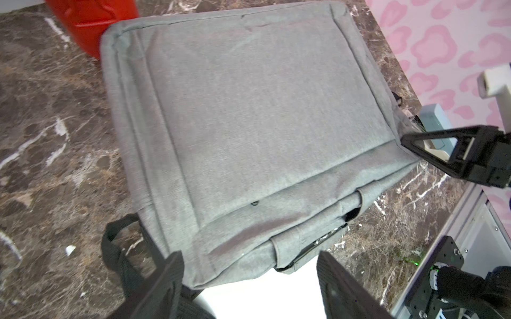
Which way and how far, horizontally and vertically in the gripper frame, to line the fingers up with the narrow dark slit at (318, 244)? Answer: right by 9.7 centimeters, down by 12.6 centimeters
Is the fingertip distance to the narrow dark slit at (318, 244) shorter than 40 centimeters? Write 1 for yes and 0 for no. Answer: 1
